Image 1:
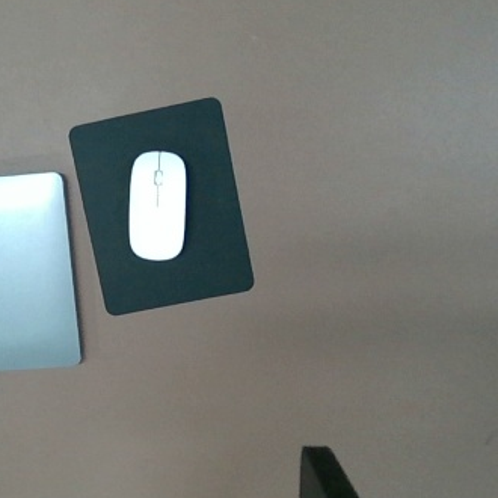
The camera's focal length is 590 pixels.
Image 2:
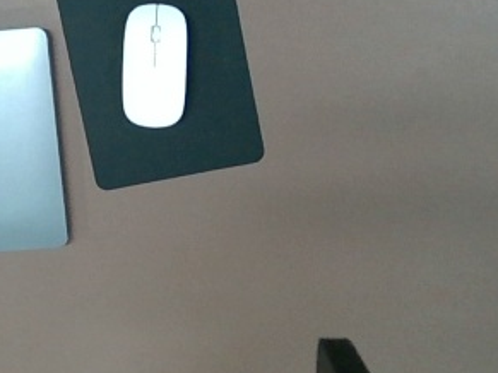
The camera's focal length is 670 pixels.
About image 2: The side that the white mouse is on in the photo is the left.
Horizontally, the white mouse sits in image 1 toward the left.
